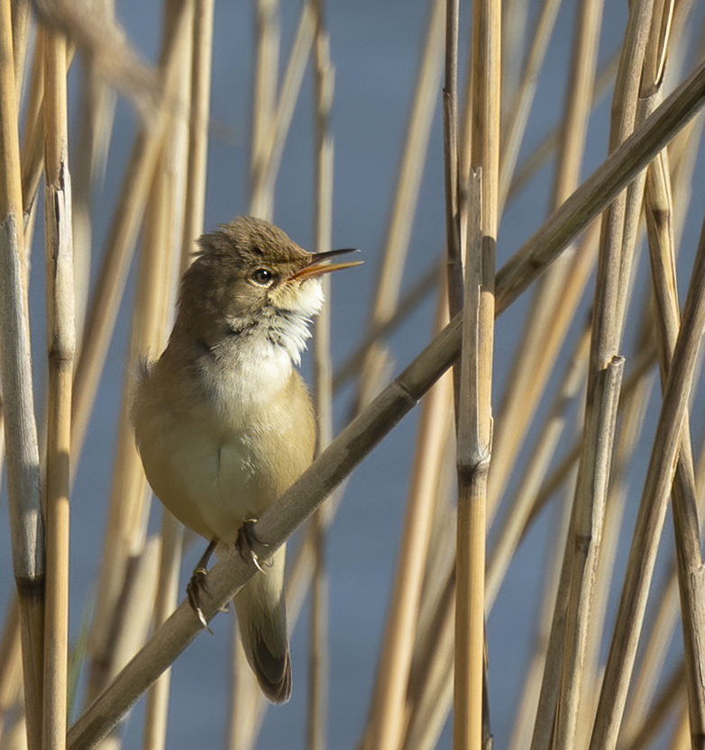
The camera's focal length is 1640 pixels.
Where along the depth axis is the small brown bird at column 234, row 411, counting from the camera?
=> About 39.3 cm.
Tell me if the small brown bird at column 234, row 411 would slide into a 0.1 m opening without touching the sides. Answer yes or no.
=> Yes.
